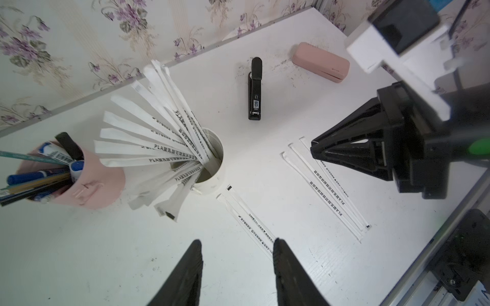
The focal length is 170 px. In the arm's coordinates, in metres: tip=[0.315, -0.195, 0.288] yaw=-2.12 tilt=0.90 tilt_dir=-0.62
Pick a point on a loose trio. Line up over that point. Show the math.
Loose trio: pixel (330, 188)
Going straight down, the gripper lands at: (230, 237)
Offset right in the picture ≈ 0.230 m
Offset up in the picture ≈ 0.095 m
Picture right, in the arm's axes = (cos(yaw), sin(yaw)) = (cos(-2.12), sin(-2.12)) = (-0.522, -0.853)
Picture up, in the arm's axes = (-sin(yaw), cos(yaw)) = (0.853, -0.522)
Move = offset right * picture right + offset up * picture up = 0.230 * (-0.522, -0.853) + 0.095 * (0.853, -0.522) = (-0.039, -0.246) m
New position = tip + move = (0.315, -0.195) + (-0.039, -0.246) = (0.276, -0.441) m
Distance to move = sqrt((-0.039)^2 + (-0.246)^2) = 0.249 m
Lined up before the move (within 0.02 m)? 0.249 >= 0.02, so no
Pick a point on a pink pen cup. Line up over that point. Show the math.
Pink pen cup: pixel (92, 185)
Going straight down, the gripper lands at: (230, 237)
Offset right in the picture ≈ -0.229 m
Offset up in the picture ≈ 0.075 m
Picture right, in the arm's axes = (cos(yaw), sin(yaw)) = (cos(-2.12), sin(-2.12)) = (-0.522, -0.853)
Picture up, in the arm's axes = (-sin(yaw), cos(yaw)) = (0.853, -0.522)
Move = offset right * picture right + offset up * picture up = -0.229 * (-0.522, -0.853) + 0.075 * (0.853, -0.522) = (0.184, 0.156) m
New position = tip + move = (0.315, -0.195) + (0.184, 0.156) = (0.499, -0.039) m
Distance to move = sqrt(0.184^2 + 0.156^2) = 0.241 m
Lined up before the move (within 0.02 m)? 0.241 >= 0.02, so no
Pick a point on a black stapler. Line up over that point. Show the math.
Black stapler: pixel (255, 90)
Going straight down, the gripper lands at: (230, 237)
Offset right in the picture ≈ 0.055 m
Offset up in the picture ≈ 0.314 m
Picture right, in the arm's axes = (cos(yaw), sin(yaw)) = (cos(-2.12), sin(-2.12)) = (-0.522, -0.853)
Picture up, in the arm's axes = (-sin(yaw), cos(yaw)) = (0.853, -0.522)
Move = offset right * picture right + offset up * picture up = 0.055 * (-0.522, -0.853) + 0.314 * (0.853, -0.522) = (0.239, -0.211) m
New position = tip + move = (0.315, -0.195) + (0.239, -0.211) = (0.554, -0.406) m
Distance to move = sqrt(0.239^2 + (-0.211)^2) = 0.319 m
Lined up before the move (within 0.02 m)? 0.319 >= 0.02, so no
